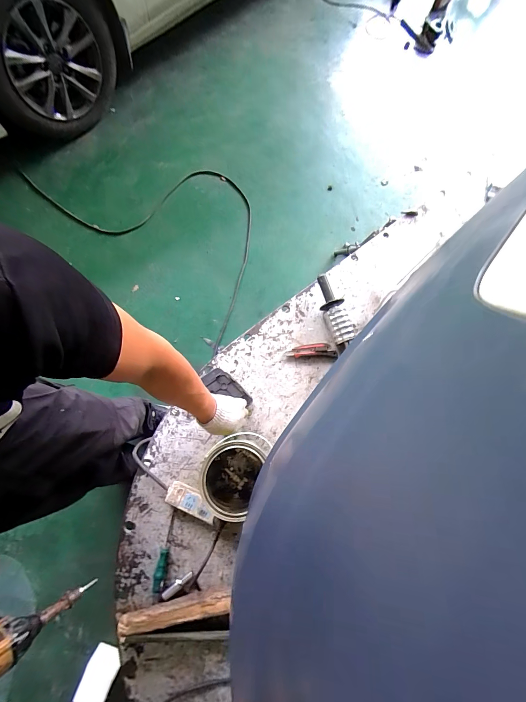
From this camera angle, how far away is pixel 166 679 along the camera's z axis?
2.169 ft

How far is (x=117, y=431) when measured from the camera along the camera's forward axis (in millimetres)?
775

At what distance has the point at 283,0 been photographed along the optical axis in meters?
1.86

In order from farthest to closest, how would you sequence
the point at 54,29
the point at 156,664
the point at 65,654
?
the point at 54,29, the point at 65,654, the point at 156,664

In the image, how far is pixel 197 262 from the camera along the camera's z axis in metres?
1.60

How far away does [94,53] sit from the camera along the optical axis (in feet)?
4.97

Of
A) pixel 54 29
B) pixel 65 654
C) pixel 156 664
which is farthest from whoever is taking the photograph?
pixel 54 29

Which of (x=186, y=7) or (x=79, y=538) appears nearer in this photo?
(x=79, y=538)

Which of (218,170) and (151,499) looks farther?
(218,170)

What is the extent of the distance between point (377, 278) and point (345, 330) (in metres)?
0.27

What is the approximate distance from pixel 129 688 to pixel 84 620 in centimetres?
65.0

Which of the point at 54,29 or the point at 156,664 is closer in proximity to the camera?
the point at 156,664

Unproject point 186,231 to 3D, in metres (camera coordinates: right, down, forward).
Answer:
(-0.422, -0.655, 1.640)

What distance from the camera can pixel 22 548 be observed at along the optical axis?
1148 millimetres

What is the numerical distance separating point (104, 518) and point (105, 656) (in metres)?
0.44

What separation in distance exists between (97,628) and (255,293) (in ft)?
4.91

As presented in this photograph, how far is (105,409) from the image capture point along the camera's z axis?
74.1 cm

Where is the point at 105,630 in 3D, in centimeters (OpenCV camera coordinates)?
(-58.5, 103.7, 110.6)

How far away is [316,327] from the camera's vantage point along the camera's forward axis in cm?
91.1

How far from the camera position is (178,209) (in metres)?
1.63

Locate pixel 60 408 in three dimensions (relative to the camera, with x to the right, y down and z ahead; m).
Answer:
(-0.410, 0.117, 0.604)

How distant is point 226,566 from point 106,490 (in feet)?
2.58

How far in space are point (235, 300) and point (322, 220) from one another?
2.224 ft
